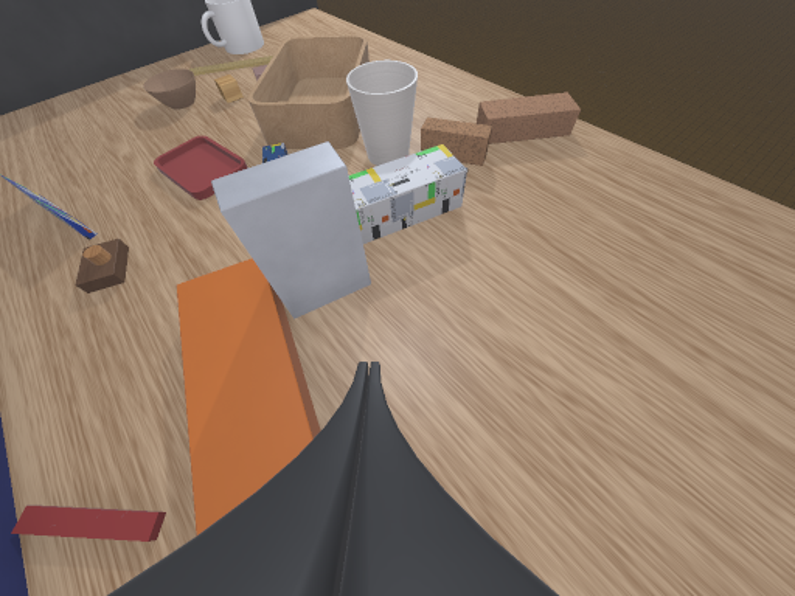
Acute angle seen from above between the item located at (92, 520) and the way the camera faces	83°
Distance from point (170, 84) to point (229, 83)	133mm
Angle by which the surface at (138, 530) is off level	0°
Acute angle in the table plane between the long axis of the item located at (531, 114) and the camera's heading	89°
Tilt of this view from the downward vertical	32°
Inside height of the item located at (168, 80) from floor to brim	36mm
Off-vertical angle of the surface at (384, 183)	90°
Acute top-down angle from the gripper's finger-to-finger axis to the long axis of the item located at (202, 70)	13°
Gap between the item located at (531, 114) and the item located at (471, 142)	21mm
